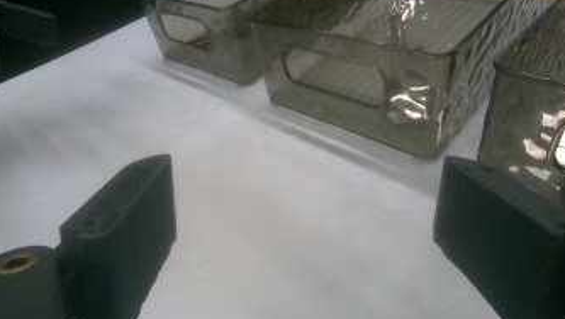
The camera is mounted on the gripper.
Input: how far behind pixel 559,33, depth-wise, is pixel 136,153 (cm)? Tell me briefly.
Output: Estimated 6.9 centimetres.
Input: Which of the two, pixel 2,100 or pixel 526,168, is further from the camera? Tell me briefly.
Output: Pixel 2,100 is farther.
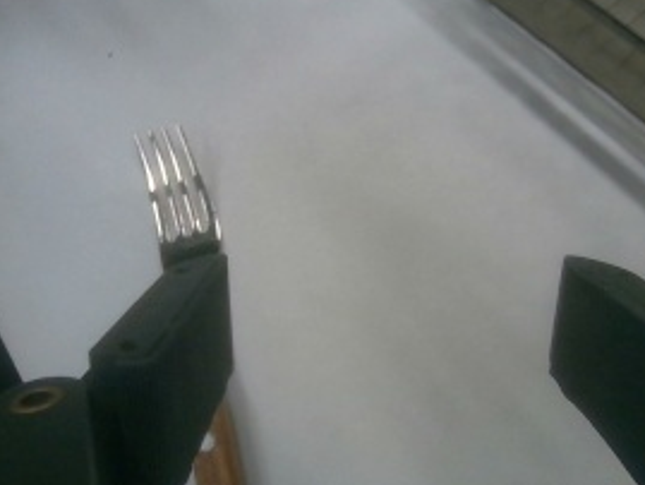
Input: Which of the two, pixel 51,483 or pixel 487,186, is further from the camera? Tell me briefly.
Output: Pixel 487,186 is farther.
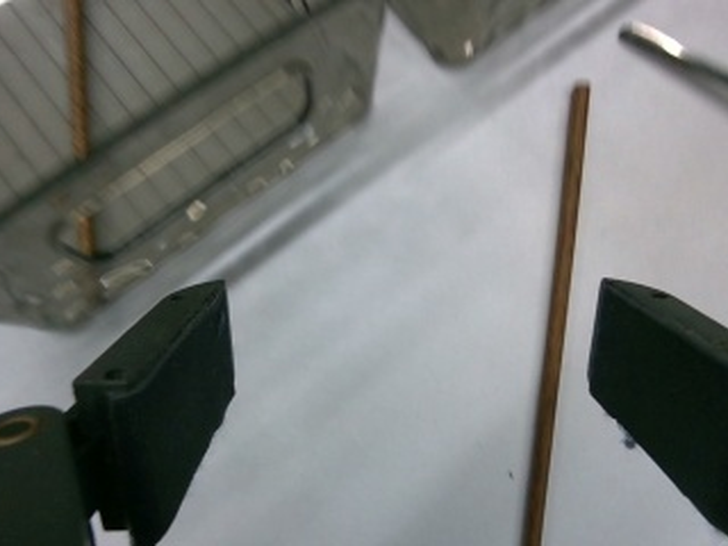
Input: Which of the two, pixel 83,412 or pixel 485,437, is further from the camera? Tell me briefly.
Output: Pixel 485,437 is farther.
